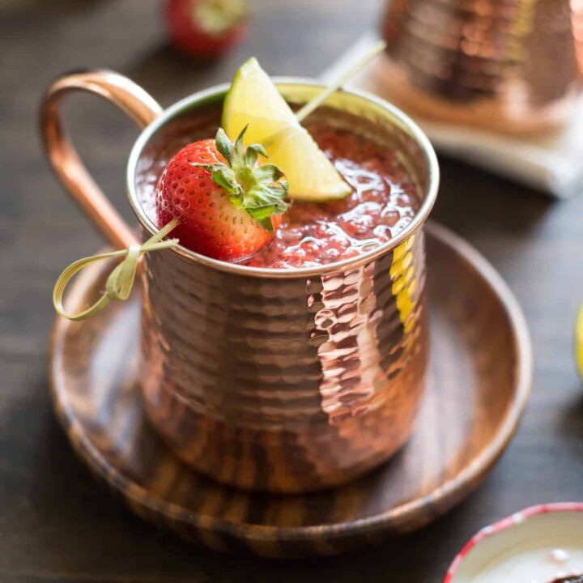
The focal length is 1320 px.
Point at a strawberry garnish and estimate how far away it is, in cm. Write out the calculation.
Location: (221, 197)
Edges: (161, 176), (279, 219)
Size in pixels = √((279 - 161)² + (219 - 176)²) = 126 px
Real size ≈ 3.3 cm
Depth = focal length × real size / size in pixels = 1320 × 3.3 / 126 = 34.6 cm
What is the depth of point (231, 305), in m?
0.356
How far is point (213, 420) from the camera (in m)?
0.385
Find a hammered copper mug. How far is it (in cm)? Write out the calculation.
Location: (271, 327)
Edges: (106, 71), (365, 470)
Size in pixels = √((365 - 106)² + (470 - 71)²) = 476 px
Real size ≈ 13.6 cm
Depth = focal length × real size / size in pixels = 1320 × 13.6 / 476 = 37.7 cm
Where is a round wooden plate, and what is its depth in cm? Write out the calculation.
Location: (329, 516)
Edges: (76, 448), (526, 399)
Size in pixels = √((526 - 76)² + (448 - 399)²) = 453 px
Real size ≈ 14.3 cm
Depth = focal length × real size / size in pixels = 1320 × 14.3 / 453 = 41.7 cm
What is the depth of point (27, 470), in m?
0.419
